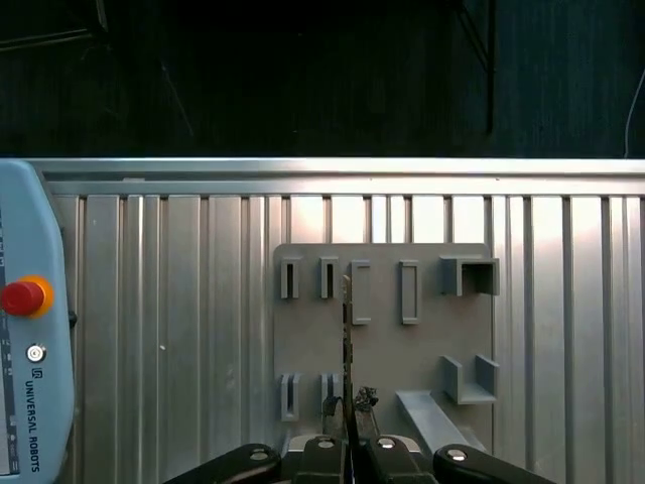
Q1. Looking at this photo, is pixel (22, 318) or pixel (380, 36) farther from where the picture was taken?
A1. pixel (380, 36)

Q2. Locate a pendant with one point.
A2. (31, 383)

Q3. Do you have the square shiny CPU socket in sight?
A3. no

